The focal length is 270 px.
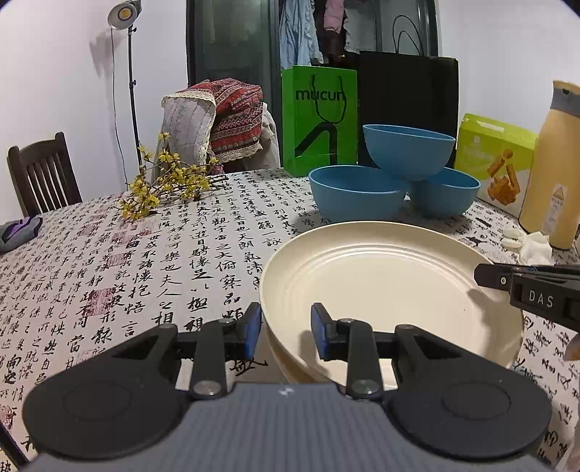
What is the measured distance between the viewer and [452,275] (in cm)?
21.7

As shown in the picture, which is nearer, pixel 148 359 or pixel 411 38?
pixel 148 359

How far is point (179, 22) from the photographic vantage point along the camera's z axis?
1.332 metres

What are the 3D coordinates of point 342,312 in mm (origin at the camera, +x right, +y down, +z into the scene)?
(41, 52, 195)

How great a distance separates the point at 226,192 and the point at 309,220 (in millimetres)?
226

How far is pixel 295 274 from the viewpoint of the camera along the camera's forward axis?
21.2 cm

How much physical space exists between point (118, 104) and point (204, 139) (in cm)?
102.0

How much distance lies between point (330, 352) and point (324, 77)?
627 mm

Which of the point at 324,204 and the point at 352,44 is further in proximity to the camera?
the point at 352,44

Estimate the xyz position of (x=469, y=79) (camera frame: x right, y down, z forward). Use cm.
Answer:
(195.2, -173.7, 202.6)

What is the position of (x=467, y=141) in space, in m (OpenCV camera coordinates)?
(0.434, -0.242, 0.517)

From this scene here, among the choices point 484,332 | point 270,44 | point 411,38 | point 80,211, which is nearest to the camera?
point 484,332

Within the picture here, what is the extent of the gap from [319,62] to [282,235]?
103.35 inches

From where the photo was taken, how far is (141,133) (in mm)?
1490

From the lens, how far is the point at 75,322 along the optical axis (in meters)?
0.222

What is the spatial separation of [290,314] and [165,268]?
20.9 cm

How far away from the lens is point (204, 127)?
941 millimetres

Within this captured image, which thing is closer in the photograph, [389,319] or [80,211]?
[389,319]

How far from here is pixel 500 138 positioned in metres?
0.429

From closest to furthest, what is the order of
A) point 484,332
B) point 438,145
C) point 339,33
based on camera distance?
1. point 484,332
2. point 438,145
3. point 339,33

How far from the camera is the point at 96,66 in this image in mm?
1146

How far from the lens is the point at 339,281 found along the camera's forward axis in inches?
8.69

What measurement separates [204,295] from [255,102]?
41.51 inches
